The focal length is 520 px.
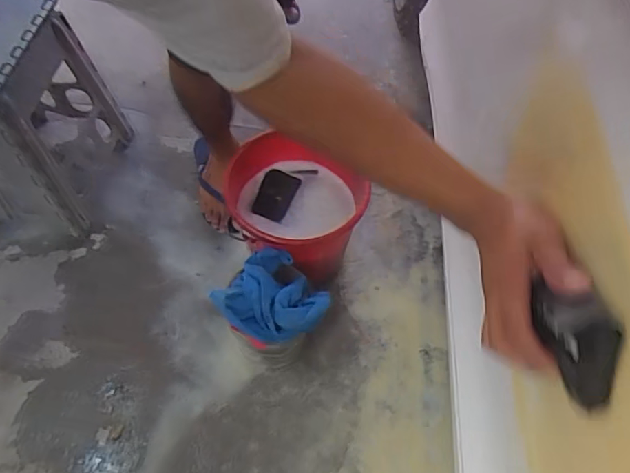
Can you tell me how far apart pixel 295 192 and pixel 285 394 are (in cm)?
40.3

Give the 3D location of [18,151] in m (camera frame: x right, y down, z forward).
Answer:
(-0.525, -0.151, 0.919)

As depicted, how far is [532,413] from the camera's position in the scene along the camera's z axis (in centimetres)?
45.0

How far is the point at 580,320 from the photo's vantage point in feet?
1.129

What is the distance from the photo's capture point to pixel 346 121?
0.474 meters

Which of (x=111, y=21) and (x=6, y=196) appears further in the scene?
(x=111, y=21)

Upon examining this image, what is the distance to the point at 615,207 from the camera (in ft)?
1.199

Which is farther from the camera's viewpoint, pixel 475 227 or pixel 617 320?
pixel 475 227

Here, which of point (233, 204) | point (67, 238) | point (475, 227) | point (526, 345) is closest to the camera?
point (526, 345)

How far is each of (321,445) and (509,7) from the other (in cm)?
81.3

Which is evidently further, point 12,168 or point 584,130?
point 12,168

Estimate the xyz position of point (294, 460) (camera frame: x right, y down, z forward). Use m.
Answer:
(-0.038, 0.415, 0.959)

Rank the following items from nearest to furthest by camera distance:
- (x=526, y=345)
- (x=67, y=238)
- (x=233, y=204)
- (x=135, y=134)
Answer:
(x=526, y=345)
(x=233, y=204)
(x=67, y=238)
(x=135, y=134)

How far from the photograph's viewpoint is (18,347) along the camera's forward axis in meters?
1.028

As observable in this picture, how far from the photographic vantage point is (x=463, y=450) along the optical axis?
63.4 cm

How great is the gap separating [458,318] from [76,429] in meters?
0.718

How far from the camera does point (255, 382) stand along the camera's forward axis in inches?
40.41

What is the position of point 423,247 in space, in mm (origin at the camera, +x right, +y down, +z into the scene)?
(250, 25, 1198)

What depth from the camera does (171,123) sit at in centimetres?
140.7

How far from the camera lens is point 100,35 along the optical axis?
1.364 metres

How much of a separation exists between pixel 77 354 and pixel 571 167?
96.4cm

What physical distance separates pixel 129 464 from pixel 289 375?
1.084 ft

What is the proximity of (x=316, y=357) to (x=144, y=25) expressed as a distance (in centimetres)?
102.1
